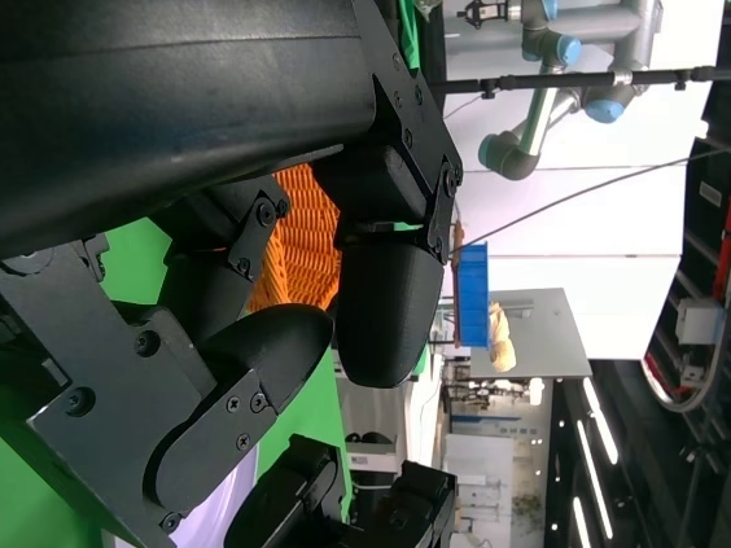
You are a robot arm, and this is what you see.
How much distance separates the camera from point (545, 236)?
Roughly 227.1 centimeters from the viewpoint.
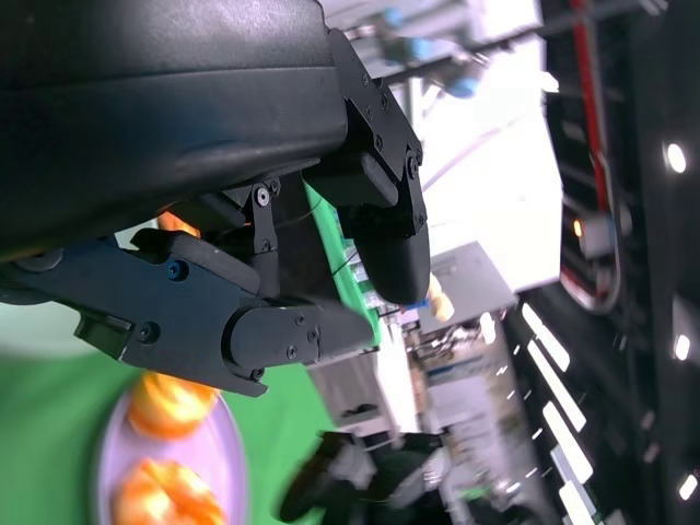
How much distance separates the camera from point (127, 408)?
Roughly 33.9 centimeters from the viewpoint.
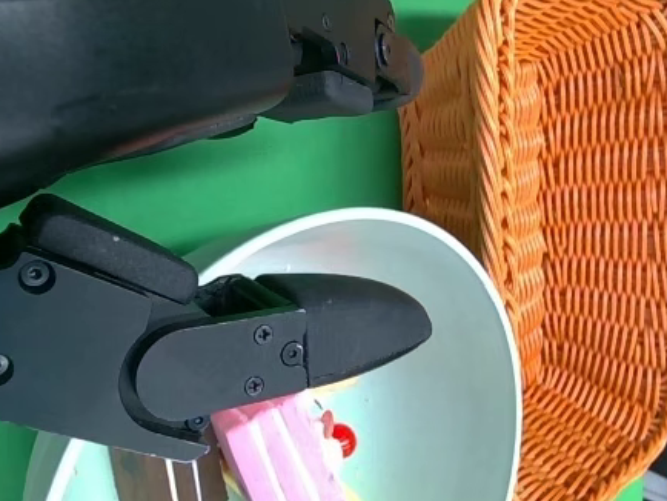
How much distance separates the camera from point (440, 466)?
Roughly 28.0 centimeters from the viewpoint.
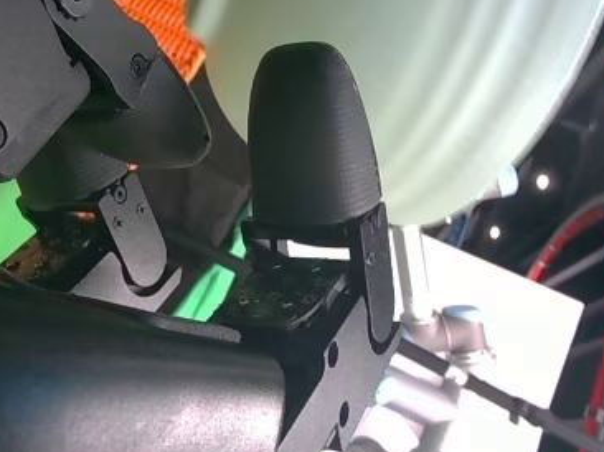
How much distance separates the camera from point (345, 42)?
Roughly 20.8 centimeters from the viewpoint.
